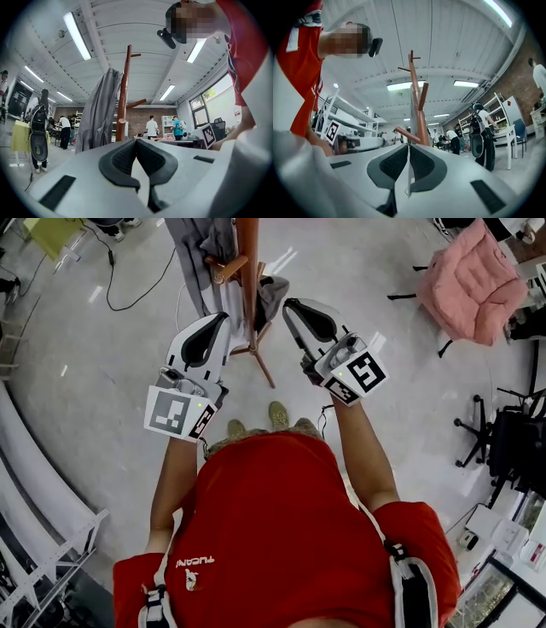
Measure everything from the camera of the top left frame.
**Question:** how far away is the spot at pixel (158, 84) from the camera in this shot
Give it in m.
**Answer:** 2.7

**Question:** Between the rack at (124, 94) and the spot at pixel (91, 136), which is further from where the shot was taken?
**Answer:** rack at (124, 94)

**Question:** Tell me which of the spot at pixel (172, 111) and the spot at pixel (182, 90) sits nearer to the lens.
**Answer:** spot at pixel (182, 90)

**Question:** Distance from camera to the spot at pixel (159, 75): does it exceed 4.6 m? Yes or no?
**Answer:** No.

**Question:** I'm wondering how far the rack at (124, 94) is from the spot at pixel (82, 102). Give it in m.
**Answer:** 5.6

**Question:** how far away is the spot at pixel (191, 110) from the camera in this shot
Give it in m.
**Answer:** 3.1

**Question:** Estimate depth: the spot at pixel (82, 102). Give it in m.
**Answer:** 4.1

